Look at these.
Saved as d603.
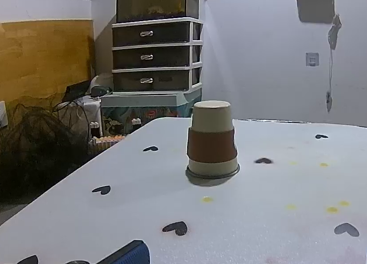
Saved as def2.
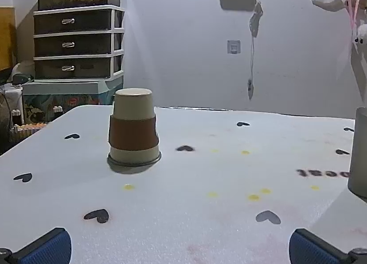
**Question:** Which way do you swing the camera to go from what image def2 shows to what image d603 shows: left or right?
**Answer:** left

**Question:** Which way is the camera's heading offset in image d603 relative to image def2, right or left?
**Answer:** left

